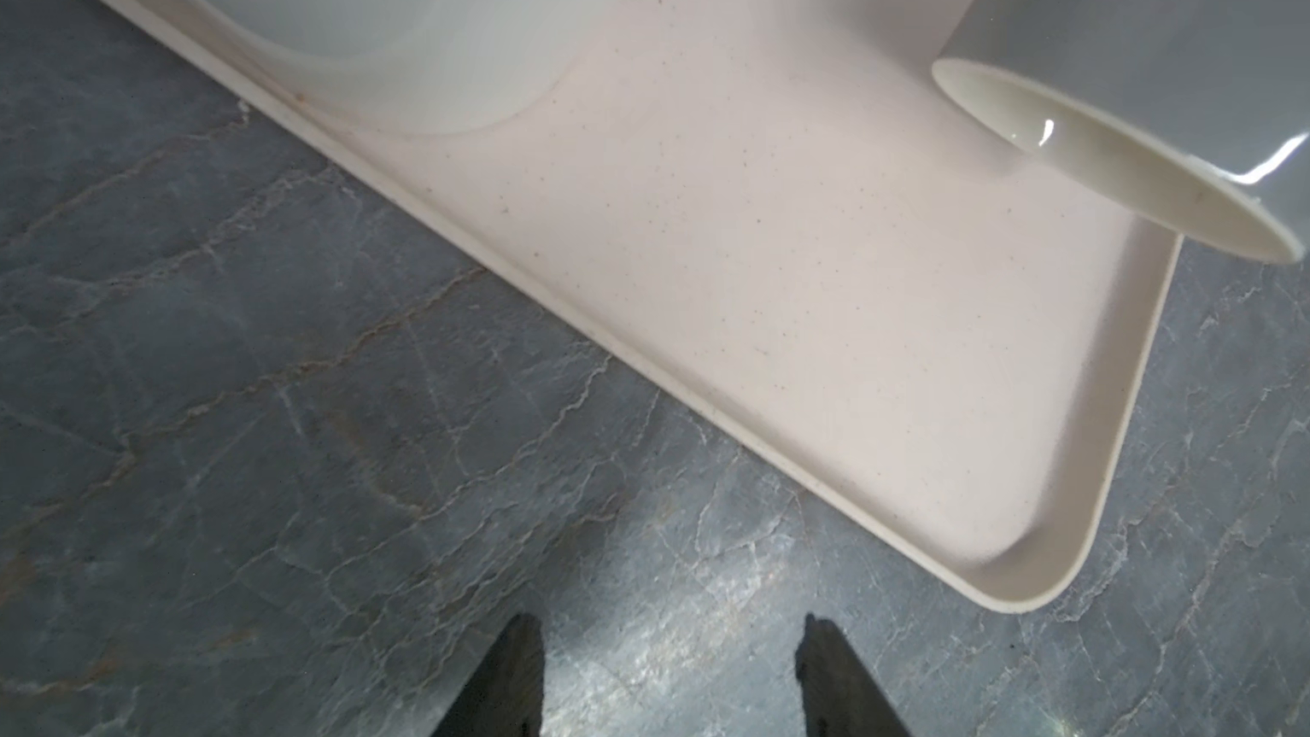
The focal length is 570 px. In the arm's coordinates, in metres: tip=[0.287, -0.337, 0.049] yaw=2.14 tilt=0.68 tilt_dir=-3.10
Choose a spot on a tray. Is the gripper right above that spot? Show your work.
Tray: pixel (746, 203)
Where the gripper would land: (609, 574)
Gap right in the image ≈ 0.033 m
Gap up in the image ≈ 0.082 m
Image right, in the arm's axes = (cos(yaw), sin(yaw)) = (cos(2.14), sin(2.14)) = (-0.539, 0.842)
Image up, in the arm's axes = (-sin(yaw), cos(yaw)) = (-0.842, -0.539)
Move = gap right * image right + gap up * image up = 0.033 * (-0.539, 0.842) + 0.082 * (-0.842, -0.539) = (-0.087, -0.016) m
Goal = tip + move = (0.287, -0.337) + (-0.087, -0.016) = (0.200, -0.353) m
Length of the move = sqrt((-0.087)^2 + (-0.016)^2) = 0.088 m
Lined up (within 0.02 m)? 0.088 >= 0.02, so no
